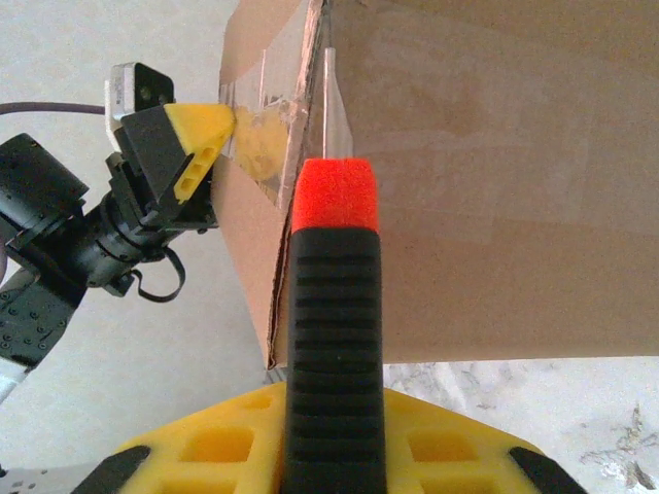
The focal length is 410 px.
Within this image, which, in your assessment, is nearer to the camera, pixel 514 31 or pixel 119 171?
pixel 514 31

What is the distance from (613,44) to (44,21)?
75.9 cm

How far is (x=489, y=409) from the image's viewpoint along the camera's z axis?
0.821 feet

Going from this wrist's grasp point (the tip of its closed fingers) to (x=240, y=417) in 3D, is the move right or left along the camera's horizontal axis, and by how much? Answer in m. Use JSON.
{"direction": "left", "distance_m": 0.017}

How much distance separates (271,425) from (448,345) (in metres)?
0.07

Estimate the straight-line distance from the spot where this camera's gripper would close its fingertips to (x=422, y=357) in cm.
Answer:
3.6

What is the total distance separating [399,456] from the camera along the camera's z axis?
0.201ft

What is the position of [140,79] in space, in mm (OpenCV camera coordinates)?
(-139, -126, 296)

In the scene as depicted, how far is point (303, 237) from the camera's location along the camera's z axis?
0.211ft

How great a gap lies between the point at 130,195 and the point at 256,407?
0.732 feet

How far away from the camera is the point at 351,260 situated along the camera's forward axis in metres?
0.06

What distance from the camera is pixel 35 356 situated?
1.073 feet

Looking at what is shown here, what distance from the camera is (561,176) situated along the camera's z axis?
0.406ft

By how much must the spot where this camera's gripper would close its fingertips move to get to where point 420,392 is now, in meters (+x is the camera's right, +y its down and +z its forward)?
(0.071, 0.076, 0.225)

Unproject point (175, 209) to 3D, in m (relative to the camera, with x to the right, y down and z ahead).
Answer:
(-0.099, -0.026, 0.259)

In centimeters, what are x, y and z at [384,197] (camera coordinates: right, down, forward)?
(1.5, -1.4, 10.7)

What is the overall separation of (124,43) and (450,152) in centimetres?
71.5

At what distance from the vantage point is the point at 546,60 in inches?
4.56

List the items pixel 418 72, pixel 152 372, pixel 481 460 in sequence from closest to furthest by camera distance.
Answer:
pixel 481 460, pixel 418 72, pixel 152 372

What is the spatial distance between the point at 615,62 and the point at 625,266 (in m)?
0.07

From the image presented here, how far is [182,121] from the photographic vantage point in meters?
0.23

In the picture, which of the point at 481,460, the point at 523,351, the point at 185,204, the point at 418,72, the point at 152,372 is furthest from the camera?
the point at 152,372

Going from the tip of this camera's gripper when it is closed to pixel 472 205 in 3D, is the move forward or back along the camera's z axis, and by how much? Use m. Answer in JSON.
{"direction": "forward", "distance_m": 0.023}

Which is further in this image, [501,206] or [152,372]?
[152,372]

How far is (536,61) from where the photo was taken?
11.5 cm

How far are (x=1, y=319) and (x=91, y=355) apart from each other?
424 mm

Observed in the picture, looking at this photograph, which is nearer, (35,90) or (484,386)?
(484,386)
